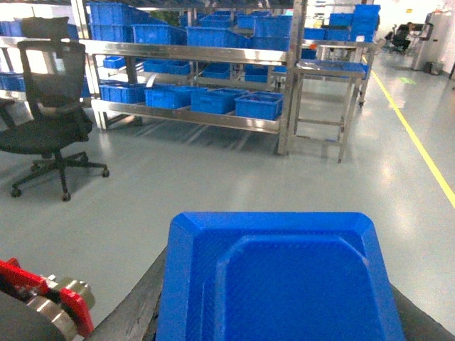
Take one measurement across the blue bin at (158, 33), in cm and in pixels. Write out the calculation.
Physical size ≈ 14.0 cm
Endpoints: (158, 43), (159, 25)
Apparent size = √((159 − 158)² + (43 − 25)²) = 18 px
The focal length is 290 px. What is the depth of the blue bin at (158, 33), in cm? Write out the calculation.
Depth = focal length × physical size ÷ apparent size = 290 × 14.0 ÷ 18 = 225.6 cm
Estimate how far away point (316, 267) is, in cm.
6.3
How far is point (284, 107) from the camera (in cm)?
245.8
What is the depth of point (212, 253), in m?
0.064
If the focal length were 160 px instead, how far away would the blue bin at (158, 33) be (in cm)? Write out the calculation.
Depth = focal length × physical size ÷ apparent size = 160 × 14.0 ÷ 18 = 124.4 cm
